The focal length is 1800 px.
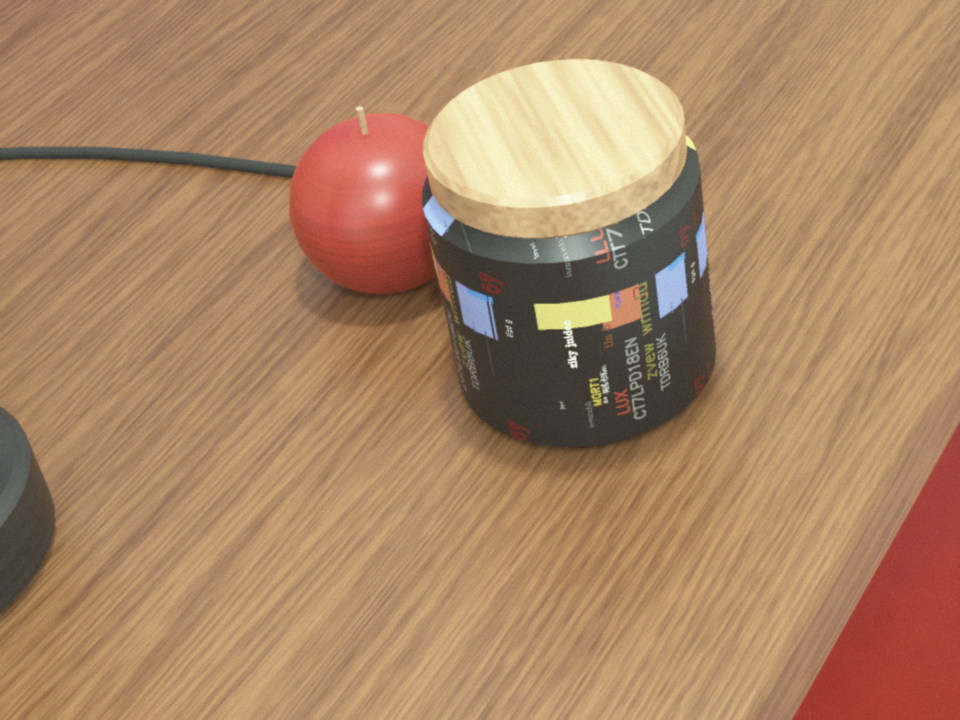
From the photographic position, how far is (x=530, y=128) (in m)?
0.562

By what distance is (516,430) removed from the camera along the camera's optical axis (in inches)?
23.36

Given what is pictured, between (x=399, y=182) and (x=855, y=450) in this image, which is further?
(x=399, y=182)

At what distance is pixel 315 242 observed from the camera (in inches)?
25.54

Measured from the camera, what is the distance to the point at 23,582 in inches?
22.78

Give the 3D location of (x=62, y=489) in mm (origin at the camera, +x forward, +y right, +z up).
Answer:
(620, -144, -45)

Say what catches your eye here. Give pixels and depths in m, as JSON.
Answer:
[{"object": "jar", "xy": [571, 251], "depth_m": 0.540}]

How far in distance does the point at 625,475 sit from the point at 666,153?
0.108m

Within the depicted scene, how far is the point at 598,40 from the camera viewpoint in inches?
31.40

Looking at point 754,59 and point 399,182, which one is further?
point 754,59

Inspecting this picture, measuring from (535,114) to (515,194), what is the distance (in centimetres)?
4.3

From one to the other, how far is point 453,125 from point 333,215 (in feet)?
0.278

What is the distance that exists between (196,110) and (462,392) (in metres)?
0.254

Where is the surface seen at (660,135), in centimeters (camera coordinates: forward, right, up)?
(54.8, 5.5, 6.8)

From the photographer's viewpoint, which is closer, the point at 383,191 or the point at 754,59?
the point at 383,191

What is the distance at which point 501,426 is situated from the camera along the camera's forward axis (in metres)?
0.598

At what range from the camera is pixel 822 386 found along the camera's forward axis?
0.602 meters

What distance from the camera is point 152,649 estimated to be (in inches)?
21.90
